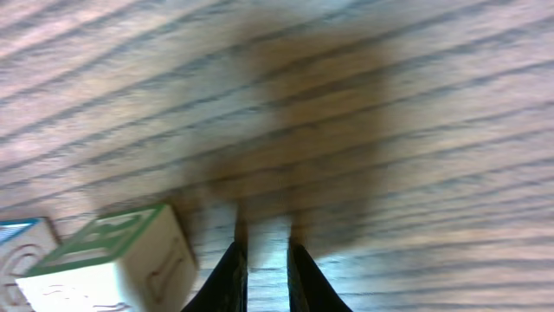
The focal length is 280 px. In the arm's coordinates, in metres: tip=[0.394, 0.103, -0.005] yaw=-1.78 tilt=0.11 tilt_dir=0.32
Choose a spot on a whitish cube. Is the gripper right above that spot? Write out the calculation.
Whitish cube: pixel (122, 268)
Where the gripper would land: (274, 253)
Error right in the image ≈ -0.037 m
Error up in the image ≈ 0.014 m, after correcting for the viewing angle (in raw pixels, the point is below the landing spot)
Image right, in the arm's axes = (cos(yaw), sin(yaw)) = (cos(-1.78), sin(-1.78)) = (-0.208, -0.978)
Image up, in the arm's axes = (-sin(yaw), cos(yaw)) = (0.978, -0.208)
Move = error right · image right + error up · image up = -0.037 · (-0.208, -0.978) + 0.014 · (0.978, -0.208) = (0.021, 0.033) m
Target = tip + move = (0.394, 0.103) + (0.021, 0.033) = (0.415, 0.136) m
Distance to move = √(0.021² + 0.033²) = 0.039 m
Lined up (within 0.02 m)? 0.039 ≥ 0.02, so no
